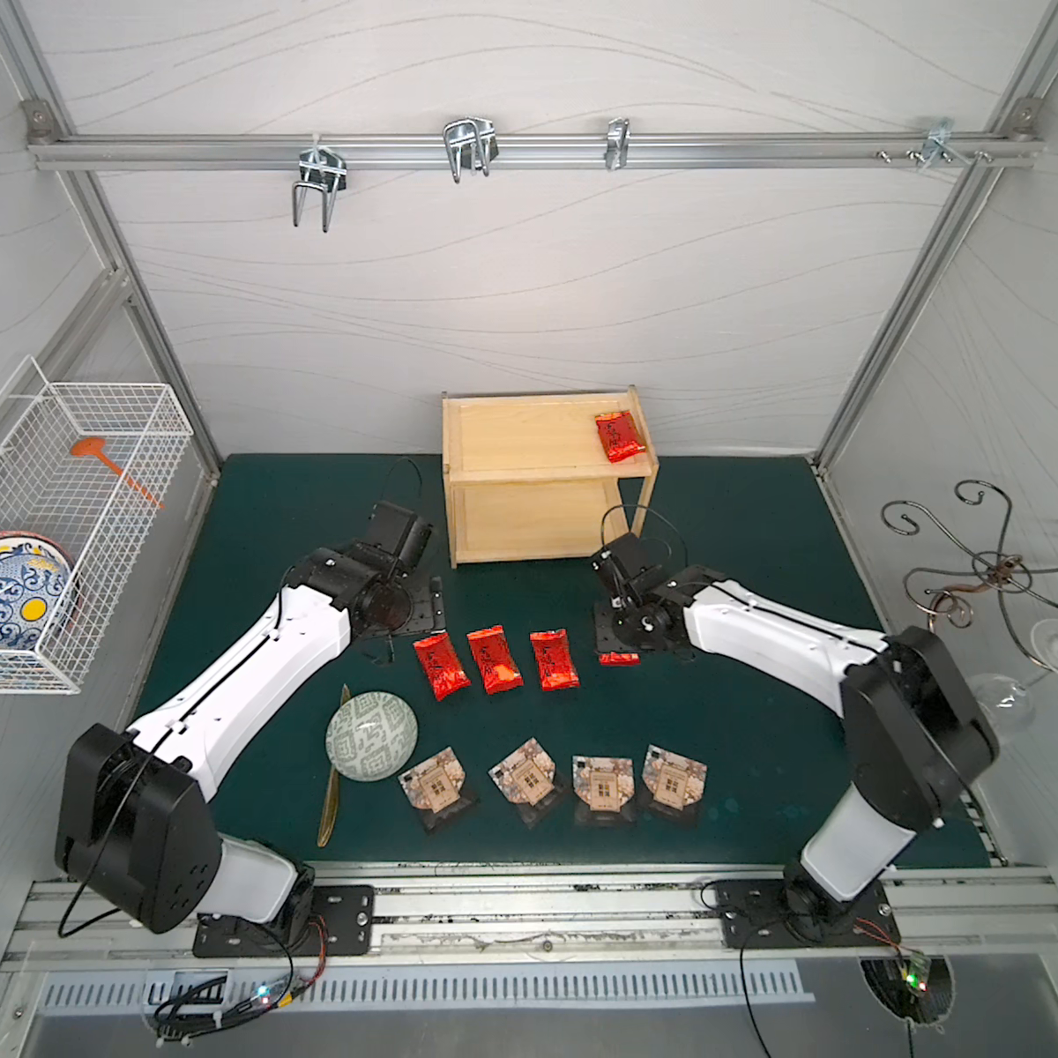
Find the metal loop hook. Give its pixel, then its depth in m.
(471, 140), 0.782 m
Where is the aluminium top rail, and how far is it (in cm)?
(509, 151), 80.0 cm
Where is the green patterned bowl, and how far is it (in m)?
(370, 737), 0.883 m
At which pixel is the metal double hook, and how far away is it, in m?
(321, 167), 0.797 m
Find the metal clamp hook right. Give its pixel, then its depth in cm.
(939, 145), 78.0 cm
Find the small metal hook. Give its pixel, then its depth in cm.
(617, 152), 79.7 cm
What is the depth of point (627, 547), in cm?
74.2
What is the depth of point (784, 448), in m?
1.278
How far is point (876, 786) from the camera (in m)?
0.492
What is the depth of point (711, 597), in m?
0.637
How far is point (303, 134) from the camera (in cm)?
80.7
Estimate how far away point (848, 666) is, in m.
0.500
